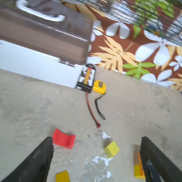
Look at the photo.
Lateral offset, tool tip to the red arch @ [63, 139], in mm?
Something like 92 millimetres to the left.
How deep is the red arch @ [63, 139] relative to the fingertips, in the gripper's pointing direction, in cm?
Approx. 15.9 centimetres.
